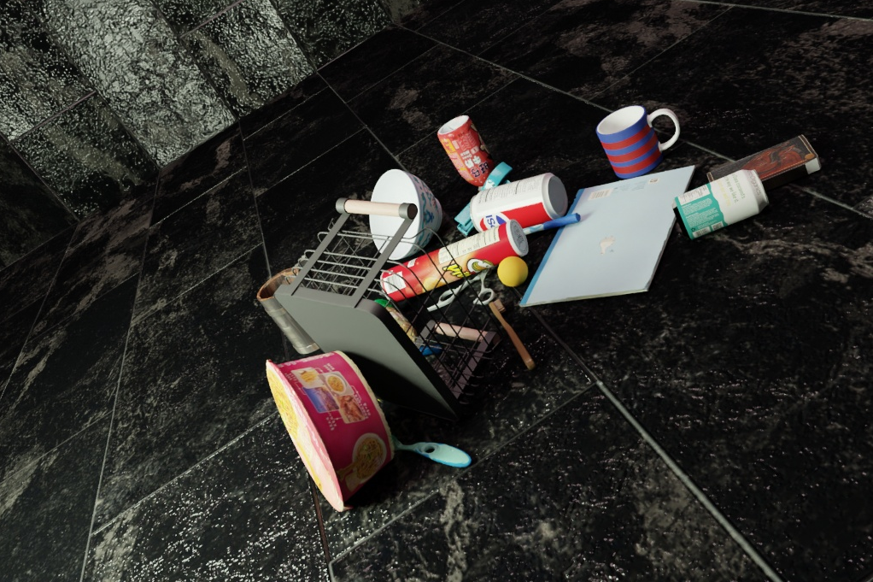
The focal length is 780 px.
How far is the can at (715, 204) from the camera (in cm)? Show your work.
Edge pixels: (681, 218), (763, 185)
True span across the view ≈ 10.5 cm
Span in pixels = √((763 − 681)² + (218 − 185)²) = 88 px
Distance from the camera = focal length × true span / span in pixels = 780 × 10.5 / 88 = 93.1 cm
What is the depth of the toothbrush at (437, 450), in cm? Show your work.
Edge pixels: (392, 438), (471, 462)
True span across the view ≈ 9.1 cm
Span in pixels = √((471 − 392)² + (462 − 438)²) = 83 px
Distance from the camera = focal length × true span / span in pixels = 780 × 9.1 / 83 = 85.5 cm
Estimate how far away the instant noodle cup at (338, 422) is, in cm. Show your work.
Edge pixels: (266, 361), (342, 511)
True span across the view ≈ 18.5 cm
Span in pixels = √((342 − 266)² + (511 − 361)²) = 168 px
Distance from the camera = focal length × true span / span in pixels = 780 × 18.5 / 168 = 85.9 cm
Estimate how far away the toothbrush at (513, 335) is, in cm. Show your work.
Edge pixels: (493, 301), (531, 369)
True span across the view ≈ 9.6 cm
Span in pixels = √((531 − 493)² + (369 − 301)²) = 78 px
Distance from the camera = focal length × true span / span in pixels = 780 × 9.6 / 78 = 96.0 cm
